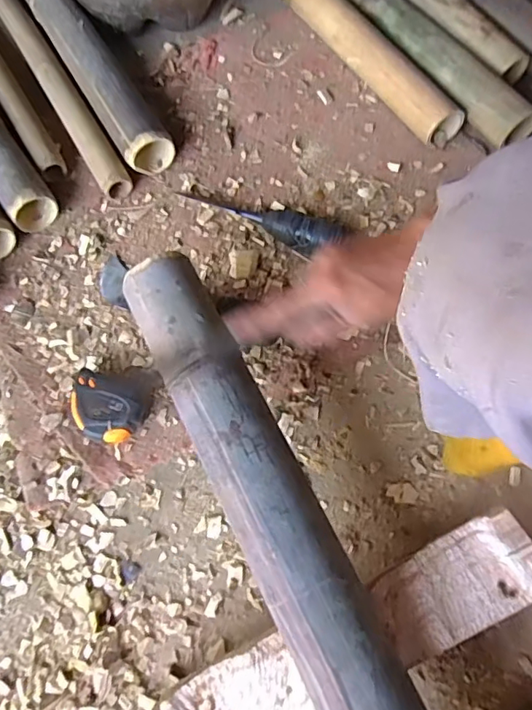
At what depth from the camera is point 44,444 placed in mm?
516

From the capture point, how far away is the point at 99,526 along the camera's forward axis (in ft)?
1.640

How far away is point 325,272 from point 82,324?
11.12 inches

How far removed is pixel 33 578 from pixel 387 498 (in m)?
0.325

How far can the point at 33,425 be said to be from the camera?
1.702ft

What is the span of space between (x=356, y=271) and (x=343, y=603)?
231 millimetres

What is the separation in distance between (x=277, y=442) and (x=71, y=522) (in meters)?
0.227

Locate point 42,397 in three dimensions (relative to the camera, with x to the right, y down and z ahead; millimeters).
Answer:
(-219, 41, 527)

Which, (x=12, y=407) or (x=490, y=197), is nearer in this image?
(x=490, y=197)

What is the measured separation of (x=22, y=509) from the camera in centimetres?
50.1

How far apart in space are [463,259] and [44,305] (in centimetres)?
49.7

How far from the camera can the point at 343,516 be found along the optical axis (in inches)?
19.40

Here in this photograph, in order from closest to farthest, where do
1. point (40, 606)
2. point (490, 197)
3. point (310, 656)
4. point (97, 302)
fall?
point (490, 197)
point (310, 656)
point (40, 606)
point (97, 302)

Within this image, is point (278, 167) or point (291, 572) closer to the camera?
point (291, 572)

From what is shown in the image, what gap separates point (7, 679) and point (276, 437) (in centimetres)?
31.0

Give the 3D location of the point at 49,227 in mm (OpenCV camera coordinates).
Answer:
(-244, -145, 593)

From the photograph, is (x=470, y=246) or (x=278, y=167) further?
(x=278, y=167)

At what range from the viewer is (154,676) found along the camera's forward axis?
458 millimetres

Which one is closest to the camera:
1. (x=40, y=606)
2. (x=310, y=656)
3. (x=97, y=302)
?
(x=310, y=656)

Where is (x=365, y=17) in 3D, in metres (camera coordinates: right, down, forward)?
(0.117, -0.397, 0.608)

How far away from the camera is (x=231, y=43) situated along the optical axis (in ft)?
2.175

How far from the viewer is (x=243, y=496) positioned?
393 millimetres

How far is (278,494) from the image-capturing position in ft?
1.280
